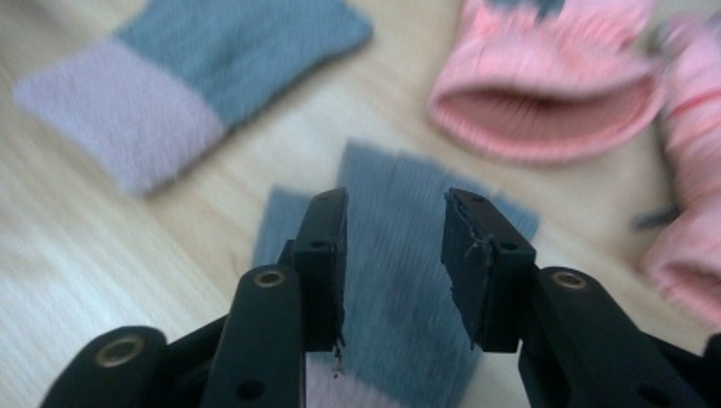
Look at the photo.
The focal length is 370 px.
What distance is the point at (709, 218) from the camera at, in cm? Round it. About 14cm.
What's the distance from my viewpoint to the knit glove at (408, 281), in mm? About 155mm.
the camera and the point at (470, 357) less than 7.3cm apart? No.
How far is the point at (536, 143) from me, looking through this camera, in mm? About 179mm.
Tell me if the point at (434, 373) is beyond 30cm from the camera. No.
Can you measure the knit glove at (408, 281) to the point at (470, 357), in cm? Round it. About 4cm.
